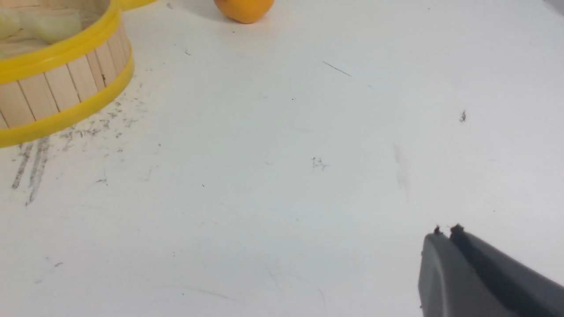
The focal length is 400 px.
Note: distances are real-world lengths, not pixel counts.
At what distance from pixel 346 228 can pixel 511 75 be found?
28.4 centimetres

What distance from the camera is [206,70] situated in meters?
0.414

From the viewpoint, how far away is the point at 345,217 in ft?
0.913

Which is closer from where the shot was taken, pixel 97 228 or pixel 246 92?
pixel 97 228

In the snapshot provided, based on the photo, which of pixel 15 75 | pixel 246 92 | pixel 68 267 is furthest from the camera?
pixel 246 92

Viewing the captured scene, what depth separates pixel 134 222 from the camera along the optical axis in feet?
0.882

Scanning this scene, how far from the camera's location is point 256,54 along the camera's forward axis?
1.448 ft

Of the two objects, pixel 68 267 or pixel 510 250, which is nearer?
pixel 68 267

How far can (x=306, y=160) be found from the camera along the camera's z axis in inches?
12.57

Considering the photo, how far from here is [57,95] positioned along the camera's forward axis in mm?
321

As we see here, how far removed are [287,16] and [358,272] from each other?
14.86 inches

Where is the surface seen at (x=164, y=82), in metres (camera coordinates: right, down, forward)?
(-0.124, -0.082, 0.394)

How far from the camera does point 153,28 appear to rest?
479 mm

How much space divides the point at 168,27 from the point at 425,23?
32.1cm

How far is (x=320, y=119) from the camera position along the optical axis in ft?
1.176

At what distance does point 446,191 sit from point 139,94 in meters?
0.284

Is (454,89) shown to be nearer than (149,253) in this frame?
No

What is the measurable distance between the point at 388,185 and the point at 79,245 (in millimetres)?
216

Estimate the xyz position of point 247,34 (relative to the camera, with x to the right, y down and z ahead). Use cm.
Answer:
(-5.0, -15.7, 47.7)

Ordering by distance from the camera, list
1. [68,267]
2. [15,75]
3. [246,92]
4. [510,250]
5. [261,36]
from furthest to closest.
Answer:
1. [261,36]
2. [246,92]
3. [15,75]
4. [510,250]
5. [68,267]

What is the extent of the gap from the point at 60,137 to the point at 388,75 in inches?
12.30

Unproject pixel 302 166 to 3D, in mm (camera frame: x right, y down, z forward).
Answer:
(9, 0, 314)

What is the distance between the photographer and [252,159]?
318 mm
